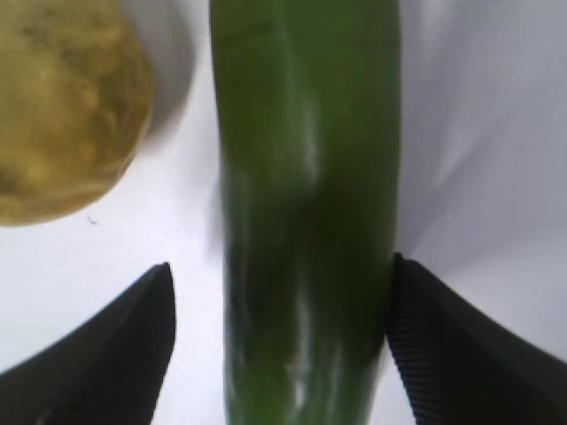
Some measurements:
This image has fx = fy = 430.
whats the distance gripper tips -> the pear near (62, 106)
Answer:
about 70 mm
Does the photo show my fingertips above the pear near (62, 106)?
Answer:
no
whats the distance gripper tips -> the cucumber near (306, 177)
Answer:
about 45 mm
